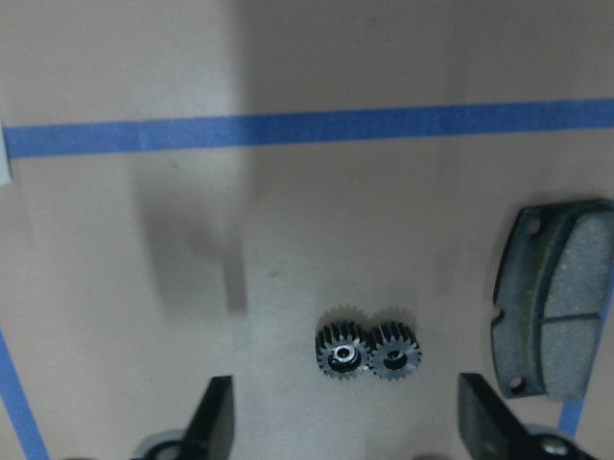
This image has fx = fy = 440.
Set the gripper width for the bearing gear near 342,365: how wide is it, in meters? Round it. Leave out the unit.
0.02

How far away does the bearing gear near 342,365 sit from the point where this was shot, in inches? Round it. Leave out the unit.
7

